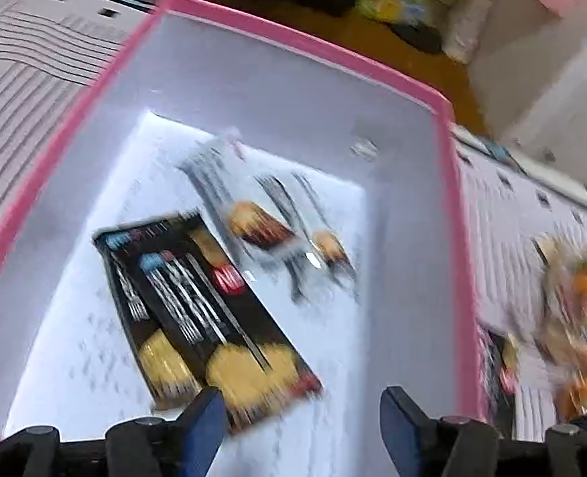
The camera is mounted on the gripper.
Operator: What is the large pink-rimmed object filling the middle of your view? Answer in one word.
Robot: Bin
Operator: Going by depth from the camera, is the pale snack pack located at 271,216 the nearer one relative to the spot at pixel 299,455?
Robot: No
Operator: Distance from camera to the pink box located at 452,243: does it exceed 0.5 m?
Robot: No
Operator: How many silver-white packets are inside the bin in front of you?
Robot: There are two silver-white packets inside the bin.
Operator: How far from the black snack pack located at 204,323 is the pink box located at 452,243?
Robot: 0.134 m
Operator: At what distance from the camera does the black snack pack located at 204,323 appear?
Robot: 0.249 m
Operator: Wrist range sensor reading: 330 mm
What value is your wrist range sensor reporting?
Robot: My wrist range sensor is reporting 330 mm.
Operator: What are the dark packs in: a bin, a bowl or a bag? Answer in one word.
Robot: Bin
